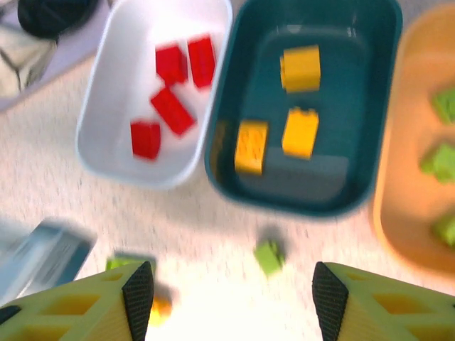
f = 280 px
### Which of the red lego at column 201, row 53 or the yellow brick at column 249, row 159 has the larger y coordinate if y increases upward in the image?
the red lego

### Does the left side of the frame lie nearer to the dark teal rounded plastic tray at column 356, row 33 than the right side does?
no

### Which side edge, left or right, could the dark teal rounded plastic tray at column 356, row 33 reach only after the longer sideways trip?
left

